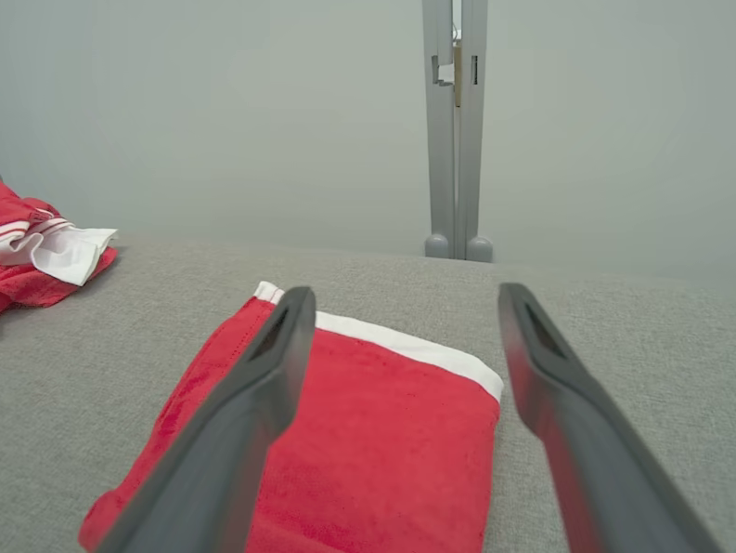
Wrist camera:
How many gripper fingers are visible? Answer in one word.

Two

What is the direct line distance between the garment at (x=390, y=452) and the spot at (x=145, y=212), in millimeters? Tell me briefly.

881 mm

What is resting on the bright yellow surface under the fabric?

The surface under the fabric is grey, not yellow.

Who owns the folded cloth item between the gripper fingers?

Can't tell from the photo

Compare the garment at (x=390, y=452) with the spot at (x=200, y=213): which one is closer to the camera? Answer in a sentence.

That's the garment at (x=390, y=452).

